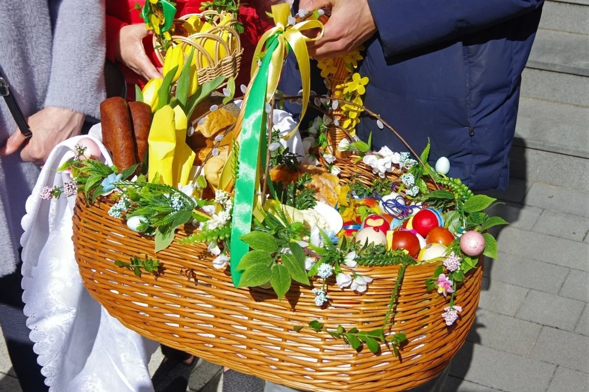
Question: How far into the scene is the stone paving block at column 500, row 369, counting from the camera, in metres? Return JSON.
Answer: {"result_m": 2.00}

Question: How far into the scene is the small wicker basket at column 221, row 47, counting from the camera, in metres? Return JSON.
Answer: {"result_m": 1.55}

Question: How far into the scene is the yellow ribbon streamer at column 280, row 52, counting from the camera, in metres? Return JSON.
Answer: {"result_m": 1.23}

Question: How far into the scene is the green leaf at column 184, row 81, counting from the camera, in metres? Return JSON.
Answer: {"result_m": 1.42}

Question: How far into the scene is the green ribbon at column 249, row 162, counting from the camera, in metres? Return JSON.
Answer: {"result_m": 1.20}

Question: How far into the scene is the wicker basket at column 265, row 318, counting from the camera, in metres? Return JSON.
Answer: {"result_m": 1.21}

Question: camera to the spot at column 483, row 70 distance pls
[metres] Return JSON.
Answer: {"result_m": 1.36}

